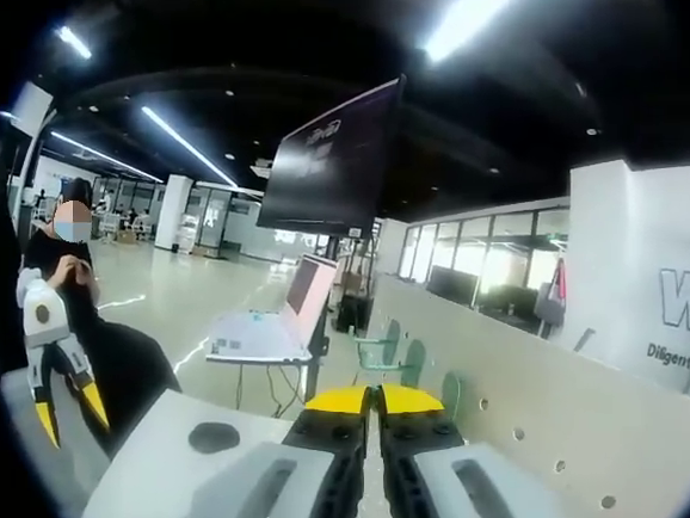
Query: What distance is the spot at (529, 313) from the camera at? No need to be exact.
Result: I'd estimate 2.6 m.
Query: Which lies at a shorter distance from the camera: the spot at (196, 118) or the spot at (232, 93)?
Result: It looks like the spot at (232, 93) is nearer.
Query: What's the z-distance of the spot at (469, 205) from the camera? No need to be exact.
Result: It's roughly 4.3 m from the lens.
